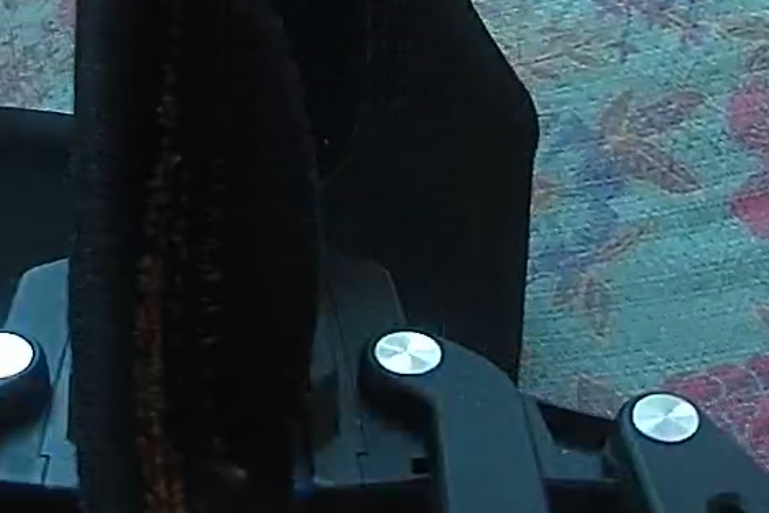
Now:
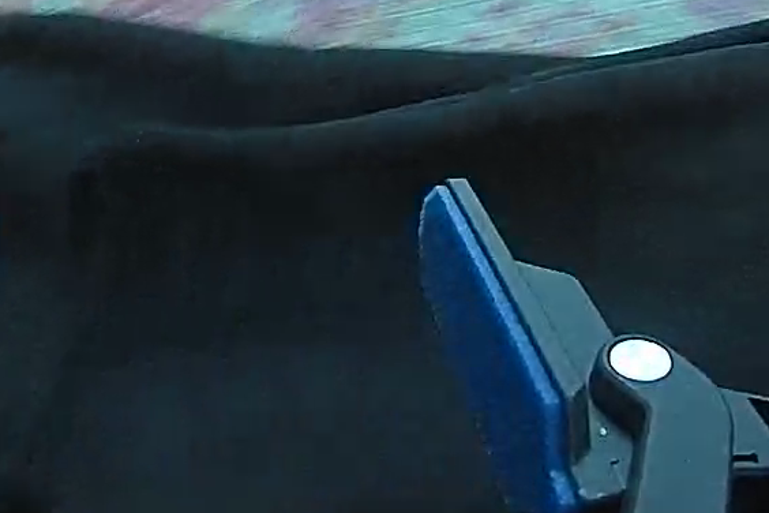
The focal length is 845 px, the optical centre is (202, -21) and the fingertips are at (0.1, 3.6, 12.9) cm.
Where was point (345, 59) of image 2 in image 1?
[18, 116]
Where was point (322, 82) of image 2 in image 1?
[8, 134]
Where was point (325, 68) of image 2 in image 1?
out of view
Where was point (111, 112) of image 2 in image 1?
out of view
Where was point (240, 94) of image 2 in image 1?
out of view
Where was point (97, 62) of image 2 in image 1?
out of view
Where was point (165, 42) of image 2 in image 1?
out of view
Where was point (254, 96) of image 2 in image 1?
out of view
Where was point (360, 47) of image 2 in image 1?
[26, 107]
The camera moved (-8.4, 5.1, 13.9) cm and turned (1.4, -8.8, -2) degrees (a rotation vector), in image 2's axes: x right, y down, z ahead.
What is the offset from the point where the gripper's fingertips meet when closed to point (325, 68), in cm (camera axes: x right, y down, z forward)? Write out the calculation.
Match in image 1: out of view, so can't triangulate
Estimated depth ≈ 28.4 cm
Right of the camera = (x − centre x) × depth / focal length = (325 − 202) × 28.4 / 845 = 4.1 cm
Down from the camera = (y − centre y) × depth / focal length = (68 − (-21)) × 28.4 / 845 = 3.0 cm
From the fingertips = (right, down, depth) − fingertips = (4.1, 3.0, 28.4) − (0.1, 3.6, 12.9) = (4.0, -0.6, 15.5) cm
If I closed now, would that point be between the fingertips? no
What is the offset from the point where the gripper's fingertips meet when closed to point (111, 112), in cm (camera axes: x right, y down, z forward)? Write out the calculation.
Match in image 1: out of view, so can't triangulate
Estimated depth ≈ 33.3 cm
Right of the camera = (x − centre x) × depth / focal length = (111 − 202) × 33.3 / 845 = -3.6 cm
Down from the camera = (y − centre y) × depth / focal length = (112 − (-21)) × 33.3 / 845 = 5.2 cm
From the fingertips = (right, down, depth) − fingertips = (-3.6, 5.2, 33.3) − (0.1, 3.6, 12.9) = (-3.7, 1.6, 20.4) cm
If I closed now, would that point be between the fingertips? no
